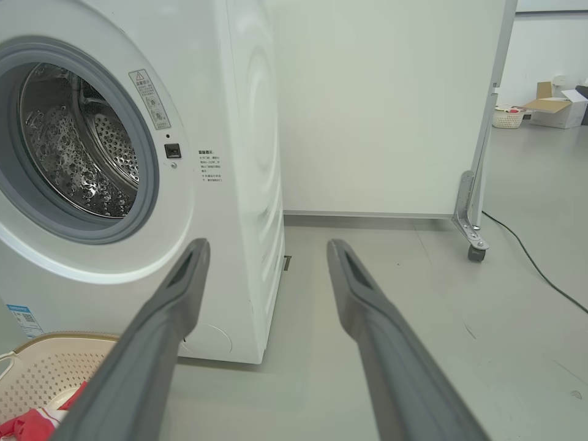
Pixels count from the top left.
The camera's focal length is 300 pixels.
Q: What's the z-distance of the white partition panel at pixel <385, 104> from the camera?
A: 93cm
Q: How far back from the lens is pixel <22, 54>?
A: 37cm
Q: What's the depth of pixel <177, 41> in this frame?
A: 35cm
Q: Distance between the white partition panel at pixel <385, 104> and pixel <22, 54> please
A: 85cm
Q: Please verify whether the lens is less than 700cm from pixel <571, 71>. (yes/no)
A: yes
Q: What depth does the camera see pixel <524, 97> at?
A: 315cm
